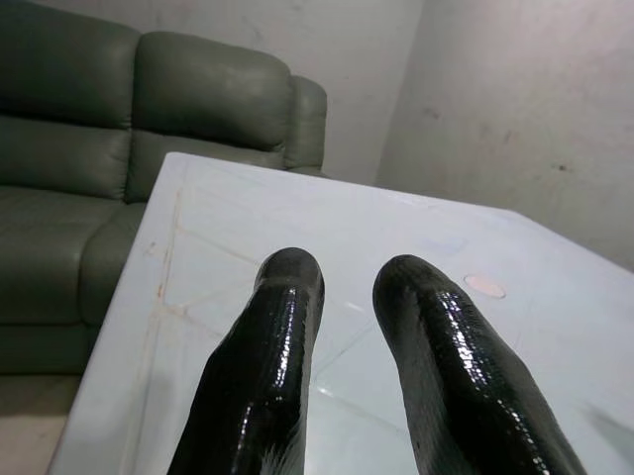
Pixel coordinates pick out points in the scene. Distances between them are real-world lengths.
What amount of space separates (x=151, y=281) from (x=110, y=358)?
92mm

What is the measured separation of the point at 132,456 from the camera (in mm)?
191

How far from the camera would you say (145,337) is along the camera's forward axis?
266 millimetres

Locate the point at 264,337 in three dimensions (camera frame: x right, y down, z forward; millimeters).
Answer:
(-9, 16, 65)

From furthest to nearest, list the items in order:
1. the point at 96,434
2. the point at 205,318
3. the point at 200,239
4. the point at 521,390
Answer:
the point at 200,239
the point at 205,318
the point at 96,434
the point at 521,390

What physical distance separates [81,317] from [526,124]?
1.200 meters

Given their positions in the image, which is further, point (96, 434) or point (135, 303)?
point (135, 303)

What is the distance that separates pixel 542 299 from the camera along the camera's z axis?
0.487m

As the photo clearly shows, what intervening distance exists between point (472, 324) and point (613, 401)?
35.0cm

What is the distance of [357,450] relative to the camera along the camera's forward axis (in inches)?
8.83

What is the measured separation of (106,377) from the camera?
0.752ft

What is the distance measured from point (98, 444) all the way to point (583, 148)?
3.486 ft

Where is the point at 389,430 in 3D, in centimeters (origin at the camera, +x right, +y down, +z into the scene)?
(4.1, 11.8, 24.3)

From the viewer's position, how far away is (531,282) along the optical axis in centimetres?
53.0

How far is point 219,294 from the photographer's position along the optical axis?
0.333 metres

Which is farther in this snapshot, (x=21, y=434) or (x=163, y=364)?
(x=21, y=434)

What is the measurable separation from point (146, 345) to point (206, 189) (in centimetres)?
33.9

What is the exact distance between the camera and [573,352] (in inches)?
15.04

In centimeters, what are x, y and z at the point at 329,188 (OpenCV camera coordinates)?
(1.4, -8.9, 74.0)

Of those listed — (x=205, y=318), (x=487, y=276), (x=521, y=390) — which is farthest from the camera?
(x=487, y=276)

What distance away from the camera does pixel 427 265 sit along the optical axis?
0.091m

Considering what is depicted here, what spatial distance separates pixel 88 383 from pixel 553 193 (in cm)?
104.6

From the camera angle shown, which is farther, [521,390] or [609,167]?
[609,167]
